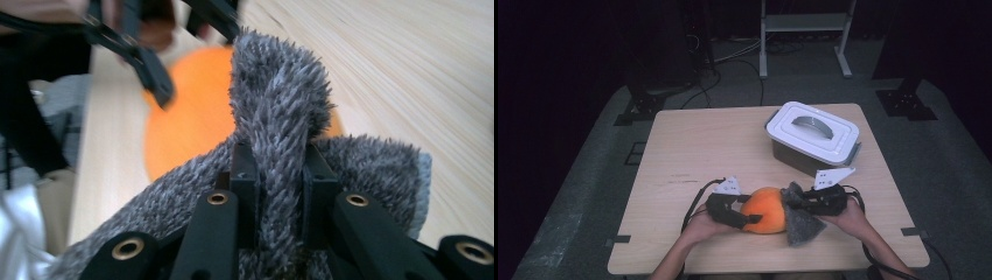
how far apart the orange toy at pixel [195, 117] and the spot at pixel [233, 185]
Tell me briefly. Around 70 millimeters.
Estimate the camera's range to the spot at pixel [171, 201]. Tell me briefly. Roughly 91 millimeters from the viewpoint.
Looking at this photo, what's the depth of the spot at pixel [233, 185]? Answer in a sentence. I'd estimate 73 millimeters.
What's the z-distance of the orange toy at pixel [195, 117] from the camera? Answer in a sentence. I'd say 135 millimeters.
